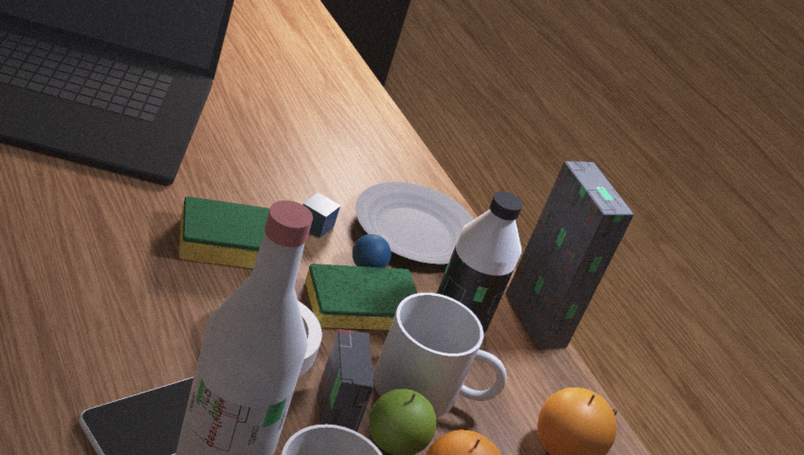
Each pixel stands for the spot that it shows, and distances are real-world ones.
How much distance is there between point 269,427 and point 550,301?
430 mm

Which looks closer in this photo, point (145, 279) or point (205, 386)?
point (205, 386)

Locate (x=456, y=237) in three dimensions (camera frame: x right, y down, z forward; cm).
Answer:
(6.4, 1.2, 130.0)

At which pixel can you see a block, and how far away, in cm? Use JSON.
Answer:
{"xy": [321, 214], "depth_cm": 122.2}

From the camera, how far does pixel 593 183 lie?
1.124 meters

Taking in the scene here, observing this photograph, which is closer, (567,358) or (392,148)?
(567,358)

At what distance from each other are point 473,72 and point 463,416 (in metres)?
2.310

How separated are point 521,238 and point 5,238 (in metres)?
1.715

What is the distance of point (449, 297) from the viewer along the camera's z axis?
3.703ft

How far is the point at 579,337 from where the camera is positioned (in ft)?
7.955

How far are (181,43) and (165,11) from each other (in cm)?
4.4

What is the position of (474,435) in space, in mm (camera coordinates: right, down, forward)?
(64, 182, 968)

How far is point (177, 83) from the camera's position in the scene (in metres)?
1.386

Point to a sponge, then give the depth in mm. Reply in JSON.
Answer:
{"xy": [356, 295], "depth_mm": 1139}

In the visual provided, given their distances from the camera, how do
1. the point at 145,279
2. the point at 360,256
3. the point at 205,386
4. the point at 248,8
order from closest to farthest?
the point at 205,386 < the point at 145,279 < the point at 360,256 < the point at 248,8

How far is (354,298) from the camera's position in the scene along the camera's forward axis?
113.4cm

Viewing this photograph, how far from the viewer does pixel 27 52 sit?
1.345 m

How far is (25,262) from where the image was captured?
1.077 metres

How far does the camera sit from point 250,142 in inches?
53.15
